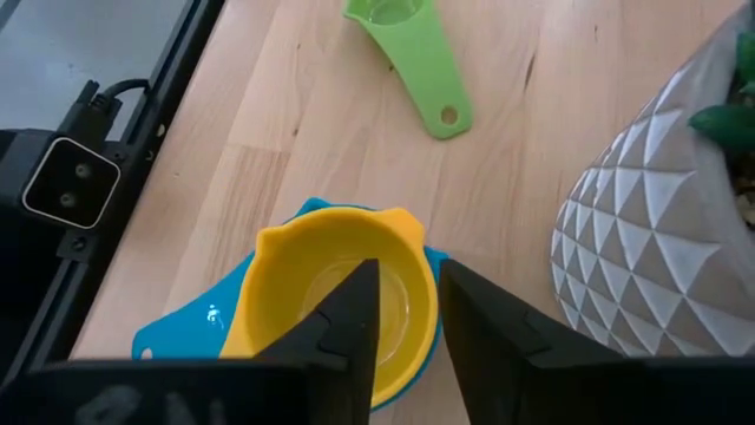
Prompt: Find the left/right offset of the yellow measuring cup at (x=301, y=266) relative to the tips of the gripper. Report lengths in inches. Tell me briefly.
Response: Something like 1.6 inches left.

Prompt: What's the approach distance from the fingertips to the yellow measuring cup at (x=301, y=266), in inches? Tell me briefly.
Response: 1.7 inches ahead.

